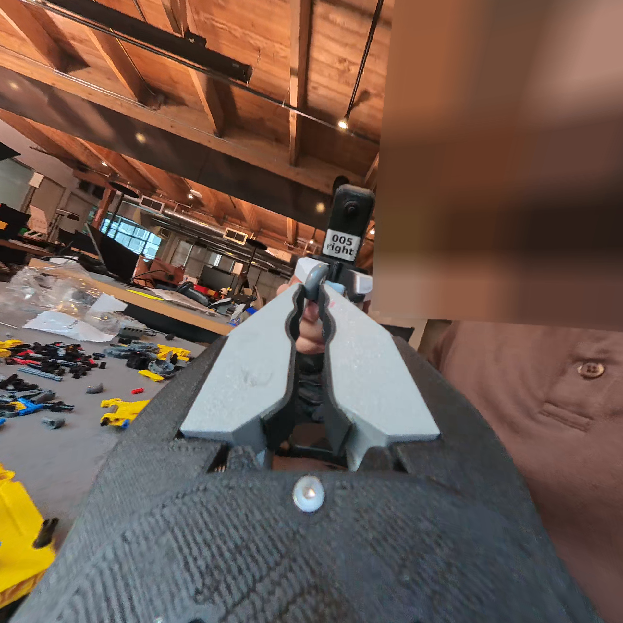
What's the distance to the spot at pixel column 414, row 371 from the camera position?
8.1cm
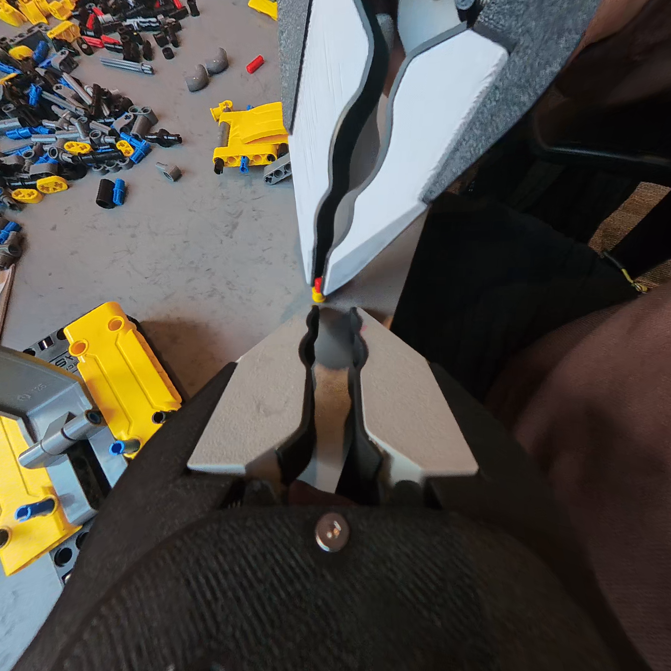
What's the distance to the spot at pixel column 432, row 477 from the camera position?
6.3cm
